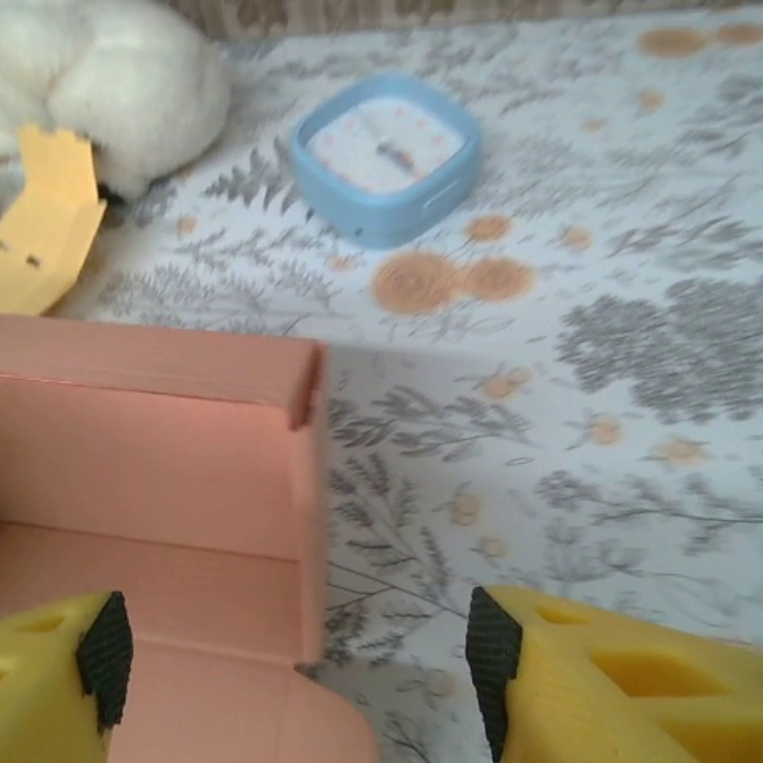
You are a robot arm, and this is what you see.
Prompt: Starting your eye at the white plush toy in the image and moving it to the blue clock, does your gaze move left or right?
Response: Right.

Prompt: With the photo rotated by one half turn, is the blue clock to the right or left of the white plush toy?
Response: Left.

